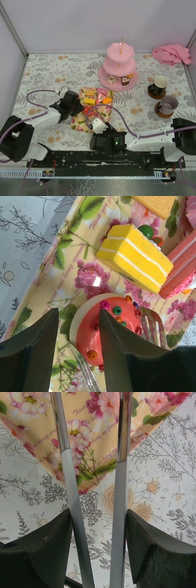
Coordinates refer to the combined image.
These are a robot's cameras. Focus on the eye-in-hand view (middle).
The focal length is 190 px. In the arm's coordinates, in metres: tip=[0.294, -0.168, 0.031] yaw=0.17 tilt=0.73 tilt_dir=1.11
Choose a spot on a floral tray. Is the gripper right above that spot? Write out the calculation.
Floral tray: pixel (70, 272)
Spot straight below the gripper: (67, 303)
Gap right in the picture: about 0.003 m
Gap up in the picture: about 0.027 m
Picture right, in the arm's axes = (cos(yaw), sin(yaw)) = (cos(0.17), sin(0.17)) = (0.986, 0.169)
Picture up, in the arm's axes = (-sin(yaw), cos(yaw)) = (-0.169, 0.986)
Move = gap right * picture right + gap up * picture up = 0.003 * (0.986, 0.169) + 0.027 * (-0.169, 0.986) = (-0.002, 0.027) m
New position = tip + move = (0.294, -0.168) + (-0.002, 0.027) = (0.292, -0.141) m
Length of the move = sqrt((-0.002)^2 + 0.027^2) = 0.027 m
Lined up (within 0.02 m)? 0.027 >= 0.02, so no
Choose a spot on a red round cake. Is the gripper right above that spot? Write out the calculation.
Red round cake: pixel (86, 340)
Spot straight below the gripper: (67, 303)
Gap right in the picture: about 0.003 m
Gap up in the picture: about -0.023 m
Picture right, in the arm's axes = (cos(yaw), sin(yaw)) = (cos(0.17), sin(0.17)) = (0.986, 0.169)
Picture up, in the arm's axes = (-sin(yaw), cos(yaw)) = (-0.169, 0.986)
Move = gap right * picture right + gap up * picture up = 0.003 * (0.986, 0.169) + (-0.023) * (-0.169, 0.986) = (0.007, -0.022) m
New position = tip + move = (0.294, -0.168) + (0.007, -0.022) = (0.301, -0.190) m
Length of the move = sqrt(0.007^2 + (-0.022)^2) = 0.023 m
Lined up (within 0.02 m)? 0.023 >= 0.02, so no
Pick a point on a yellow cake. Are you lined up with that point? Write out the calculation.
Yellow cake: pixel (134, 257)
Spot straight below the gripper: (67, 303)
Gap right in the picture: about 0.046 m
Gap up in the picture: about 0.041 m
Picture right, in the arm's axes = (cos(yaw), sin(yaw)) = (cos(0.17), sin(0.17)) = (0.986, 0.169)
Picture up, in the arm's axes = (-sin(yaw), cos(yaw)) = (-0.169, 0.986)
Move = gap right * picture right + gap up * picture up = 0.046 * (0.986, 0.169) + 0.041 * (-0.169, 0.986) = (0.038, 0.048) m
New position = tip + move = (0.294, -0.168) + (0.038, 0.048) = (0.332, -0.120) m
Length of the move = sqrt(0.038^2 + 0.048^2) = 0.061 m
Lined up (within 0.02 m)? 0.061 >= 0.02, so no
